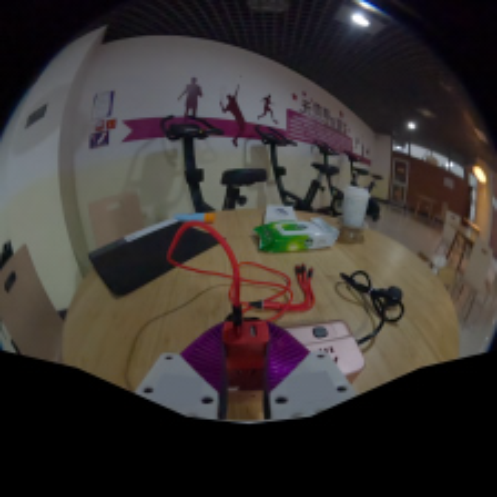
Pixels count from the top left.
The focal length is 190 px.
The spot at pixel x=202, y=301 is 0.0 centimeters above the table.
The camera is 20.3 centimeters above the table.
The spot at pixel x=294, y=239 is 2.8 centimeters above the table.
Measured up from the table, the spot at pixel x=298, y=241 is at 2.4 centimeters.
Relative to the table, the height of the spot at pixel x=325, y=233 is 3.9 centimeters.
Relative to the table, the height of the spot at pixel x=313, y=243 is 1.9 centimeters.
